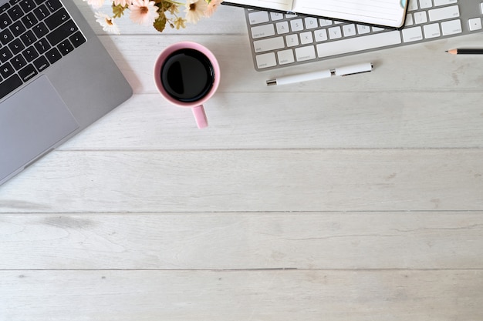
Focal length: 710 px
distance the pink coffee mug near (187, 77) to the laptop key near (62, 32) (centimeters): 16.8
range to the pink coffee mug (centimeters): 91.6
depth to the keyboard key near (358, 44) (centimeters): 93.0
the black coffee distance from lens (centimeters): 91.6
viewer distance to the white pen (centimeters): 93.3
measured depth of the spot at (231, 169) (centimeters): 95.5
